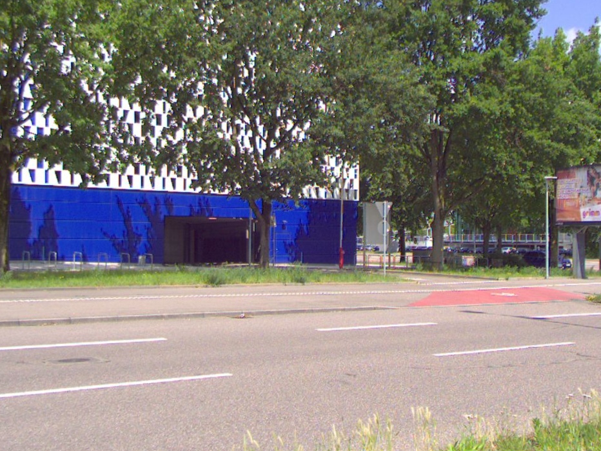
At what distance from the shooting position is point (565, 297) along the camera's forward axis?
20.6m

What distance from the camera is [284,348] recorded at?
350 inches

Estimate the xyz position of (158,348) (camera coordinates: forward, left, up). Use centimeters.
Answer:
(879, 200, -166)

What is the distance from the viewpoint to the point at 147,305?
1462 cm

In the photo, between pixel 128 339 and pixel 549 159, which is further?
pixel 549 159

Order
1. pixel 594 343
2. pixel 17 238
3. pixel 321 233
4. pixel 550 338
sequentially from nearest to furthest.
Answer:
1. pixel 594 343
2. pixel 550 338
3. pixel 17 238
4. pixel 321 233

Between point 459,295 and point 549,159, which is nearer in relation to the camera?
point 459,295

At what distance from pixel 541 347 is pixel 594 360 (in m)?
1.30

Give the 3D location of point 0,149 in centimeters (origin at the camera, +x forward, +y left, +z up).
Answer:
(2304, 1103, 270)

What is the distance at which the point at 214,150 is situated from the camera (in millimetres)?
28256

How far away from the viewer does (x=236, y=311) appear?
15036 mm

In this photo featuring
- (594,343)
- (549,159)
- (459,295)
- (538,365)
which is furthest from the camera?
(549,159)

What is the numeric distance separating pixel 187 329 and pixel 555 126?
29.8 m

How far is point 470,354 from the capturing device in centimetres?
866

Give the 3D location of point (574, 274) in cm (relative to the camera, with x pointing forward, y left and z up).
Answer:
(3081, -1308, -225)

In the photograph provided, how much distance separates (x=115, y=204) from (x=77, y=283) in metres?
19.7

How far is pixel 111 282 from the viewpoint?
19.6 m

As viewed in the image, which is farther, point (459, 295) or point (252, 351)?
point (459, 295)

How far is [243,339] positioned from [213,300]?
6.21 m

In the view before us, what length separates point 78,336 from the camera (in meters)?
10.1

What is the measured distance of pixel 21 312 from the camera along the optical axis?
12873 mm

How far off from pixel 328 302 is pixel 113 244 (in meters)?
24.5

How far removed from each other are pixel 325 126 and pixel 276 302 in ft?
33.5
